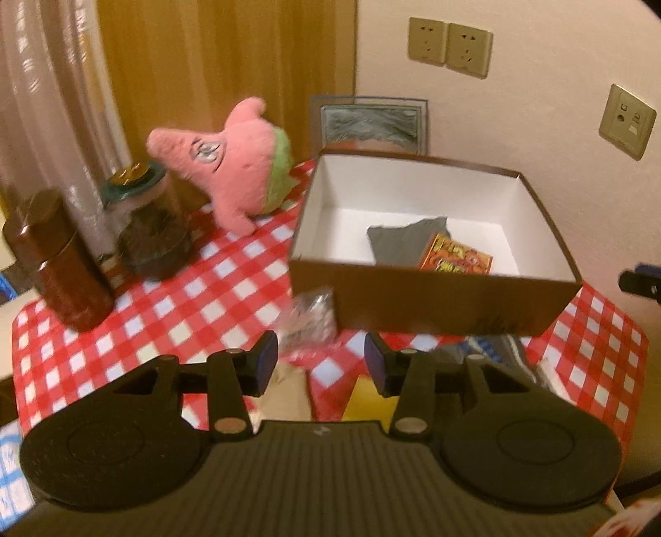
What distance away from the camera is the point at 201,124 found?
45.0 centimetres

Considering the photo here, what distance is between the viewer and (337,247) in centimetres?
46.5

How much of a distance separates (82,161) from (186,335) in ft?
3.479

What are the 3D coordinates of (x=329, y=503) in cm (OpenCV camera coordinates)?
(0.1, 4.0, 4.0)

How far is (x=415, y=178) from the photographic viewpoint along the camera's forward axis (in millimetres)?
462

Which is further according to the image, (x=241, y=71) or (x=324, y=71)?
(x=324, y=71)

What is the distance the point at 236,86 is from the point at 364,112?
22.8 cm

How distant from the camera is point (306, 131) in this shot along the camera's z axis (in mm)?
614

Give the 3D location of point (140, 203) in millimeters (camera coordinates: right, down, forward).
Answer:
(-232, -78, 342)

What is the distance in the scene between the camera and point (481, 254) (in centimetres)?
43.5

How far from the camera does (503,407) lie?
6.0cm

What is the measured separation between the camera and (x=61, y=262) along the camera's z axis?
28.8 cm

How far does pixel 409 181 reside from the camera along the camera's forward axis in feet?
1.535

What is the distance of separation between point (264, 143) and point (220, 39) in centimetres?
20.1

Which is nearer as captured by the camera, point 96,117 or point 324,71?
point 324,71

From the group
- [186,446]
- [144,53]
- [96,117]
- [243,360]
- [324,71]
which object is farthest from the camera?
[96,117]

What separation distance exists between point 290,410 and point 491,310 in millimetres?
242
